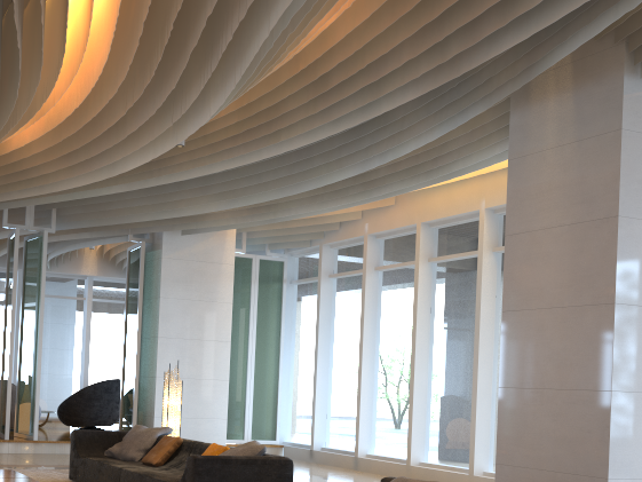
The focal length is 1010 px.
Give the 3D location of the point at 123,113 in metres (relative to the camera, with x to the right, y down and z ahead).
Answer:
(-1.94, -1.23, 10.05)

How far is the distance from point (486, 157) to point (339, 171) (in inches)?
75.8

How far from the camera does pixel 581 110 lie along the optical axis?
7.95m

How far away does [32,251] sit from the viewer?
15.8 m

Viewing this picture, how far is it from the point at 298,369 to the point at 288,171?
19.3ft

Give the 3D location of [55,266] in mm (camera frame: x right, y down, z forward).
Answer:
(-5865, 543, 22216)

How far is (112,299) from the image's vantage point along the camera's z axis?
23.3m

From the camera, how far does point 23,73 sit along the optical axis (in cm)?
1064

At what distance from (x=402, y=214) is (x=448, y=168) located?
3.54m

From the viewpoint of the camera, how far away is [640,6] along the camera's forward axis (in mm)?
7258

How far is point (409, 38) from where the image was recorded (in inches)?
312

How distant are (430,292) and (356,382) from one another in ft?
7.44

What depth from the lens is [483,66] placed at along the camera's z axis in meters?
8.28

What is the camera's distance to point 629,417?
7.35 m

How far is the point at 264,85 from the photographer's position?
9777 mm

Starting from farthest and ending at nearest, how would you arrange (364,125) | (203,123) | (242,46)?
1. (364,125)
2. (203,123)
3. (242,46)

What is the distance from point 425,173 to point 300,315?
21.1 ft

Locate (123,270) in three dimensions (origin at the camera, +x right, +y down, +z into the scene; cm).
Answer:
(-450, 67, 2296)

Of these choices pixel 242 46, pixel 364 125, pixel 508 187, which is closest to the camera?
pixel 242 46

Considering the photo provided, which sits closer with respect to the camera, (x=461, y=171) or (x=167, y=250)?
(x=461, y=171)

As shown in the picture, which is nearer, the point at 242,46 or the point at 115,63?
the point at 242,46

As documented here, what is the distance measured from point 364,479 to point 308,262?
16.0ft
